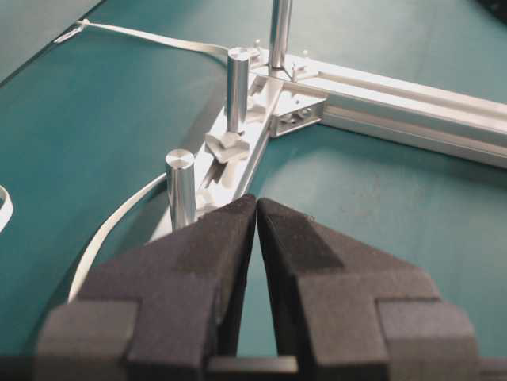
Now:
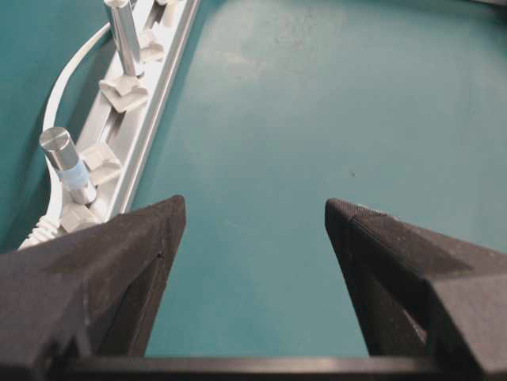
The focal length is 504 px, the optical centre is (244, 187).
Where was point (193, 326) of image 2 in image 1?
out of view
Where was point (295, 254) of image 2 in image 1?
out of view
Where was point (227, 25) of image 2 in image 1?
[289, 189]
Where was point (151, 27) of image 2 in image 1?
[209, 186]
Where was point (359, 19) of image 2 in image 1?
[432, 193]
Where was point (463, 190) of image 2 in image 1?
out of view
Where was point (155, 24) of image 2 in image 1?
[214, 183]
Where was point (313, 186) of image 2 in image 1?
out of view
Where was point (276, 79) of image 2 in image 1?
hidden
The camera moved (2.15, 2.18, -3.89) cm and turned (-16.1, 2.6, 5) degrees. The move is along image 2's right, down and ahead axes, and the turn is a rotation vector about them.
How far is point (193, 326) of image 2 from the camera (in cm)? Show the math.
Match in image 1: out of view, so can't triangulate
Depth by eye ≈ 25.2 cm
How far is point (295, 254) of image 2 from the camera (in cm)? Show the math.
Match in image 1: out of view, so can't triangulate
Depth by eye ≈ 27.2 cm
